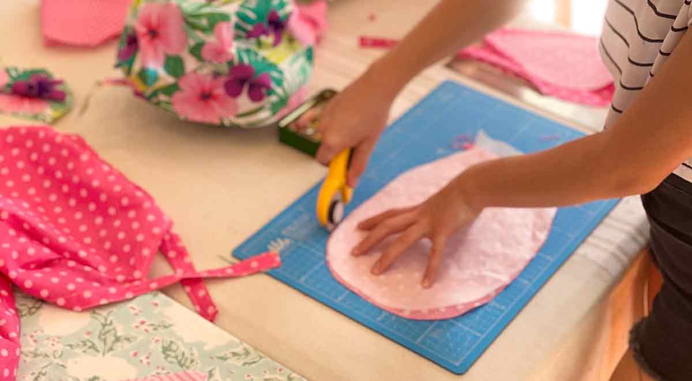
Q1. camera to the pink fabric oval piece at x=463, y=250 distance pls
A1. 1.59 m

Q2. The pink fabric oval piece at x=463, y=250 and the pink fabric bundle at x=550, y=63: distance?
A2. 0.46 m

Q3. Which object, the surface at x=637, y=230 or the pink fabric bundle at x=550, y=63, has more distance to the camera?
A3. the pink fabric bundle at x=550, y=63

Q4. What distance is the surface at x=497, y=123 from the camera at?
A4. 1.81 m

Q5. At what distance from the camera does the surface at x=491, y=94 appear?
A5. 1.88 m

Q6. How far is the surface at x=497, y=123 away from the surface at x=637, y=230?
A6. 0.27 m

